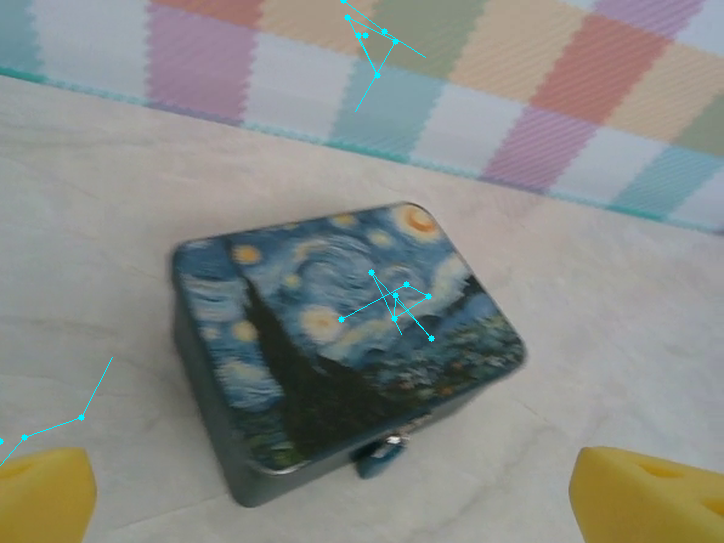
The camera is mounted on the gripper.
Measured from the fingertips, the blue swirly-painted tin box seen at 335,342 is 148mm away.
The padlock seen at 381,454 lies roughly 178mm from the fingertips.
